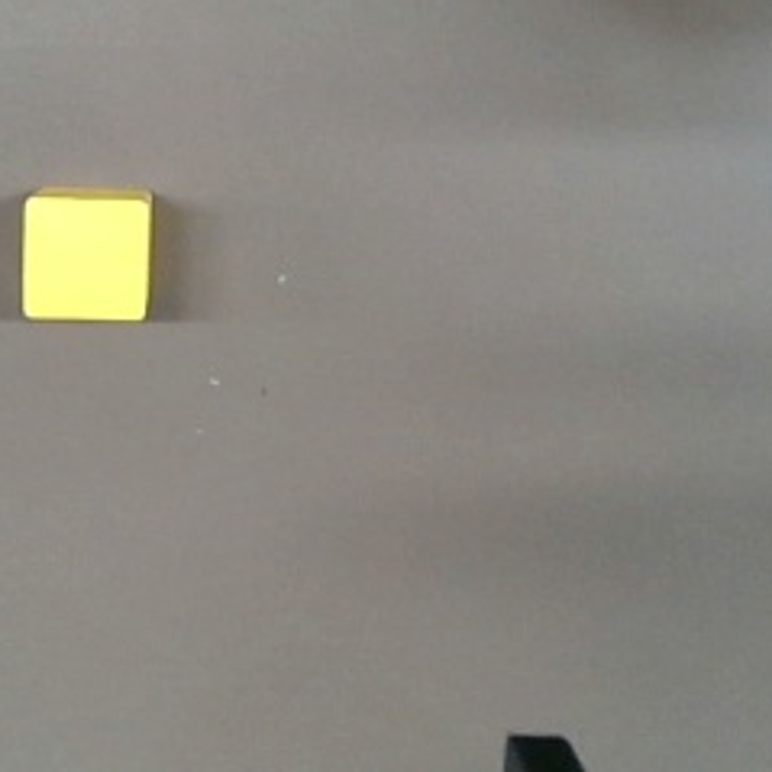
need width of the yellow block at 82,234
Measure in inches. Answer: 2.0
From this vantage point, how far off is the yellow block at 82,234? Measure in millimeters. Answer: 504
